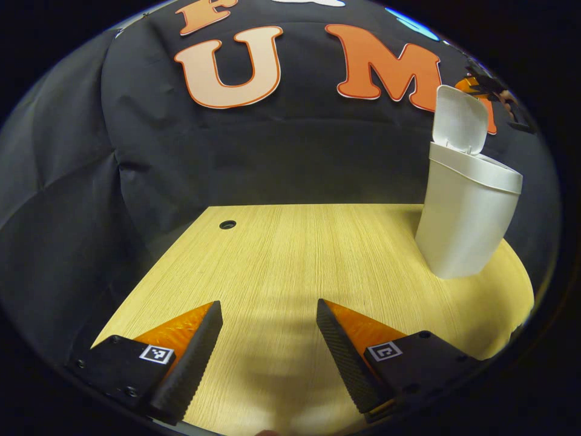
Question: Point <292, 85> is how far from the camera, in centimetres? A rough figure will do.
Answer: ~36 cm

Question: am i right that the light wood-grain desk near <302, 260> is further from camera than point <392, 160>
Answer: no

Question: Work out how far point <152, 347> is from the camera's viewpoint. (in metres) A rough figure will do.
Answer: ~0.06 m

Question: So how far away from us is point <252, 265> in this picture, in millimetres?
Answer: ~364 mm

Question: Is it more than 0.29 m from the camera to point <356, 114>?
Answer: yes

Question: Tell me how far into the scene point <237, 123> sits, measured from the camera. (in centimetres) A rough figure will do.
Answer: ~42 cm

